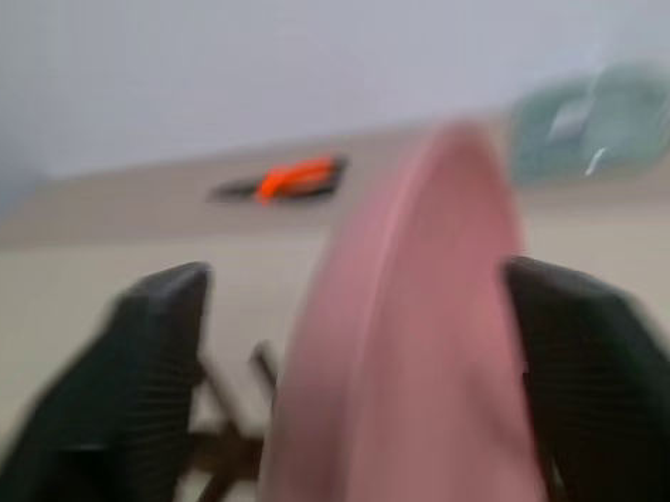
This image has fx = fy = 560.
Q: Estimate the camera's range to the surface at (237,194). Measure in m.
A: 0.602 meters
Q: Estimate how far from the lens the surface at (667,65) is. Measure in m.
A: 0.509 meters
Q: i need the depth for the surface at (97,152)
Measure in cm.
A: 79.4 centimeters
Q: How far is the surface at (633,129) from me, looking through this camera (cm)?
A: 43.6 centimeters
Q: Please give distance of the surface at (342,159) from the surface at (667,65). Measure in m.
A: 0.304 meters
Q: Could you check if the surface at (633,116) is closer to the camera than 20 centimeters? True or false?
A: false
